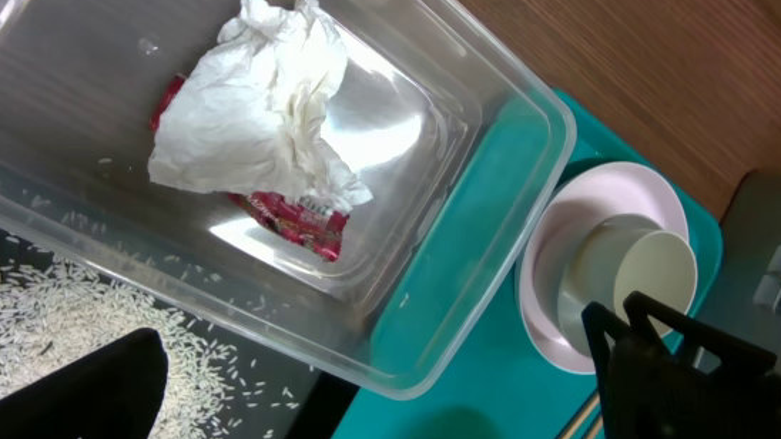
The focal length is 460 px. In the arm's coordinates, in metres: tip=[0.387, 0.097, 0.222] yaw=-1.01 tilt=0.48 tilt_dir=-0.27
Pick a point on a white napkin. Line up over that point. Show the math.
White napkin: pixel (240, 144)
Going straight down, the gripper lands at: (272, 205)
Gap right in the picture ≈ -0.017 m
Gap up in the picture ≈ 0.035 m
Picture right, in the arm's axes = (cos(yaw), sin(yaw)) = (cos(-1.01), sin(-1.01)) = (0.532, -0.847)
Picture up, in the arm's axes = (-sin(yaw), cos(yaw)) = (0.847, 0.532)
Move = gap right * picture right + gap up * picture up = -0.017 * (0.532, -0.847) + 0.035 * (0.847, 0.532) = (0.021, 0.033) m
Goal = tip + move = (0.387, 0.097) + (0.021, 0.033) = (0.408, 0.130) m
Length of the move = sqrt(0.021^2 + 0.033^2) = 0.039 m
Lined up before the move (within 0.02 m)? 0.039 >= 0.02, so no
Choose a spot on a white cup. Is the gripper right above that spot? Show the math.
White cup: pixel (633, 258)
Going straight down, the gripper lands at: (272, 205)
Gap right in the picture ≈ 0.227 m
Gap up in the picture ≈ -0.040 m
Picture right, in the arm's axes = (cos(yaw), sin(yaw)) = (cos(-1.01), sin(-1.01)) = (0.532, -0.847)
Picture up, in the arm's axes = (-sin(yaw), cos(yaw)) = (0.847, 0.532)
Move = gap right * picture right + gap up * picture up = 0.227 * (0.532, -0.847) + (-0.040) * (0.847, 0.532) = (0.087, -0.214) m
Goal = tip + move = (0.387, 0.097) + (0.087, -0.214) = (0.474, -0.117) m
Length of the move = sqrt(0.087^2 + (-0.214)^2) = 0.231 m
Lined up (within 0.02 m)? 0.231 >= 0.02, so no
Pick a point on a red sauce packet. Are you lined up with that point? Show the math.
Red sauce packet: pixel (304, 223)
Going straight down, the gripper lands at: (272, 205)
Gap right in the picture ≈ 0.019 m
Gap up in the picture ≈ -0.012 m
Picture right, in the arm's axes = (cos(yaw), sin(yaw)) = (cos(-1.01), sin(-1.01)) = (0.532, -0.847)
Picture up, in the arm's axes = (-sin(yaw), cos(yaw)) = (0.847, 0.532)
Move = gap right * picture right + gap up * picture up = 0.019 * (0.532, -0.847) + (-0.012) * (0.847, 0.532) = (0.000, -0.022) m
Goal = tip + move = (0.387, 0.097) + (0.000, -0.022) = (0.387, 0.075) m
Length of the move = sqrt(0.000^2 + (-0.022)^2) = 0.022 m
Lined up (within 0.02 m)? 0.022 >= 0.02, so no
